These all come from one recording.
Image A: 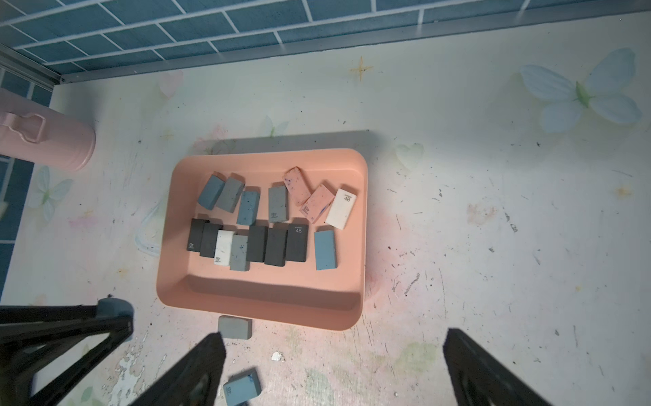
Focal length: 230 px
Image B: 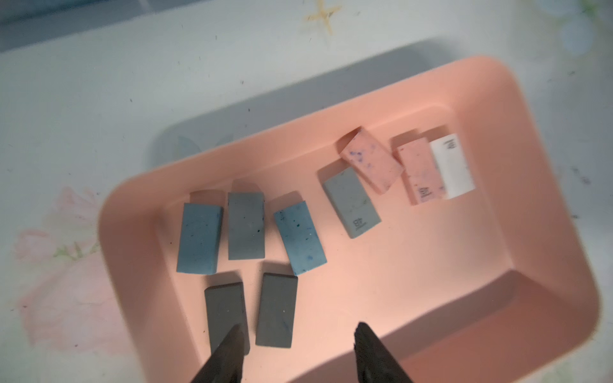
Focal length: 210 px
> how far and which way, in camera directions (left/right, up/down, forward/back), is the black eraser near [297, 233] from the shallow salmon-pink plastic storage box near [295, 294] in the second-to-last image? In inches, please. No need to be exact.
right: 0, up: 3 and back: 0
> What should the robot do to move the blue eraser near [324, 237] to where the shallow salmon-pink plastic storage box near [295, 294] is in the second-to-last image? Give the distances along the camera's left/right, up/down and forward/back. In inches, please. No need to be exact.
left: 1, down: 3 and forward: 0
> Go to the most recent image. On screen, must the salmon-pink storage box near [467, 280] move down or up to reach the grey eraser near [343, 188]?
up
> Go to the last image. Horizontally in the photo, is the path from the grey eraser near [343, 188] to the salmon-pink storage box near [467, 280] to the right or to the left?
right
